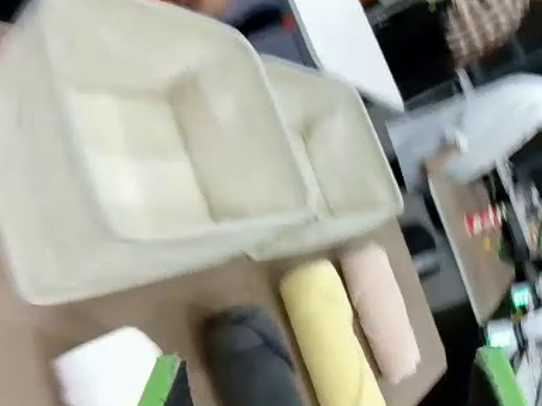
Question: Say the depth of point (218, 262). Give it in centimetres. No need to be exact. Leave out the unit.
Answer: 58

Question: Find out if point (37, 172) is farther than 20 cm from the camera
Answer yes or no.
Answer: yes

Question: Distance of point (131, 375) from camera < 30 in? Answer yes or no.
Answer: yes

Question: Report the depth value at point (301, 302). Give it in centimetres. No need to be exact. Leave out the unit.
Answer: 62

